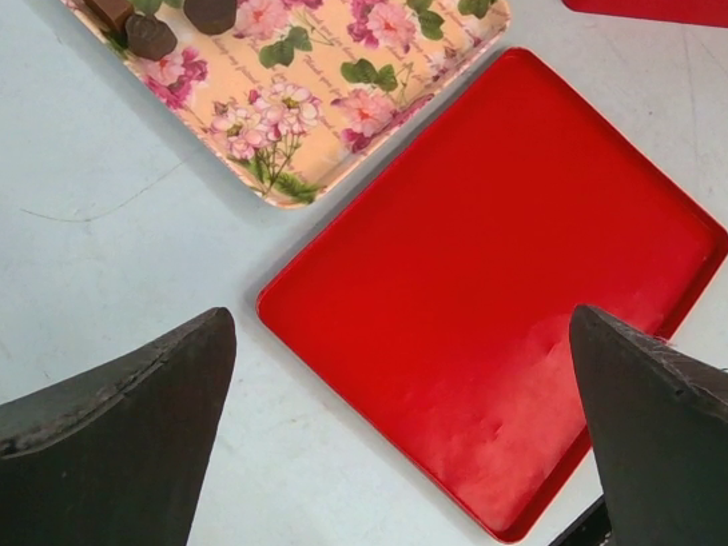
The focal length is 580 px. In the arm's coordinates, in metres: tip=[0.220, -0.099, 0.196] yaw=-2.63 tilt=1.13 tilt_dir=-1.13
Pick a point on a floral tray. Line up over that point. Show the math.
Floral tray: pixel (374, 60)
Spot straight below the gripper: (356, 356)
Gap right in the picture ~ 0.008 m
Gap up in the picture ~ 0.189 m
Picture right, in the arm's axes = (cos(yaw), sin(yaw)) = (cos(-2.63), sin(-2.63)) = (-0.872, -0.490)
Picture up, in the arm's axes = (-sin(yaw), cos(yaw)) = (0.490, -0.872)
Move = gap right * picture right + gap up * picture up = 0.008 * (-0.872, -0.490) + 0.189 * (0.490, -0.872) = (0.086, -0.169) m
New position = tip + move = (0.220, -0.099) + (0.086, -0.169) = (0.306, -0.268) m
Distance to move = sqrt(0.086**2 + (-0.169)**2) = 0.190 m
Lined up to begin with (within 0.02 m)? 0.190 >= 0.02, so no
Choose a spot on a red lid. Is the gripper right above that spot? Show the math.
Red lid: pixel (508, 287)
Spot straight below the gripper: (356, 356)
Gap right in the picture ~ 0.093 m
Gap up in the picture ~ 0.043 m
Picture right, in the arm's axes = (cos(yaw), sin(yaw)) = (cos(-2.63), sin(-2.63)) = (-0.872, -0.490)
Picture up, in the arm's axes = (-sin(yaw), cos(yaw)) = (0.490, -0.872)
Move = gap right * picture right + gap up * picture up = 0.093 * (-0.872, -0.490) + 0.043 * (0.490, -0.872) = (-0.060, -0.083) m
New position = tip + move = (0.220, -0.099) + (-0.060, -0.083) = (0.160, -0.182) m
Distance to move = sqrt((-0.060)**2 + (-0.083)**2) = 0.102 m
Lined up (within 0.02 m)? 0.102 >= 0.02, so no
